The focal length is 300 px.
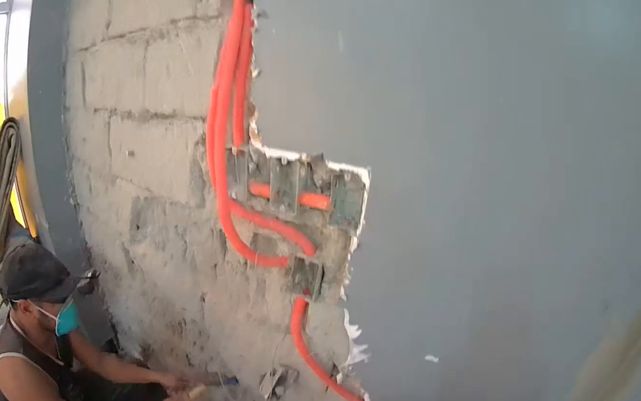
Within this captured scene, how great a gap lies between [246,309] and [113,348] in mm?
1215

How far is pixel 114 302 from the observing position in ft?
3.649

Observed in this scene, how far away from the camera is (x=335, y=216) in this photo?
19.41 inches

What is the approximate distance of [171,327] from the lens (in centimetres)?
95.3

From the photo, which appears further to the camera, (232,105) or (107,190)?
(107,190)

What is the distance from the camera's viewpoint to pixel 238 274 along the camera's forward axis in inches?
26.62

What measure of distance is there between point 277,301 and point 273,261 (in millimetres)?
92

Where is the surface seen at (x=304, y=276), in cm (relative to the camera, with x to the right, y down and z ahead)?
(-2.9, 15.3, 58.6)

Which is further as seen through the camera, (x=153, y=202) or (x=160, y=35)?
(x=153, y=202)

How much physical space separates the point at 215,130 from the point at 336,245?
28.1cm

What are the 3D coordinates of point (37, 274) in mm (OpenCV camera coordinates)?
(-615, 176, 420)

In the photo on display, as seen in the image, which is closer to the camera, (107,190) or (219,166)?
(219,166)

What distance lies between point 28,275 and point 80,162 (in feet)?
2.068

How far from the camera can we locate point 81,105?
2.427 ft

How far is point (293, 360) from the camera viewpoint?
0.652 meters

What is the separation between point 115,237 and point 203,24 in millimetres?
795

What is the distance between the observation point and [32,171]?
77.1 cm

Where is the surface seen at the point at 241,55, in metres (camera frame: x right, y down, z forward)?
(-0.129, -0.247, 0.450)

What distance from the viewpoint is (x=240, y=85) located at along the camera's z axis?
472mm

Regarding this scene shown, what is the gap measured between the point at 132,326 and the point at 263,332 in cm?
92.4

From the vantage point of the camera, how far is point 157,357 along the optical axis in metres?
1.091
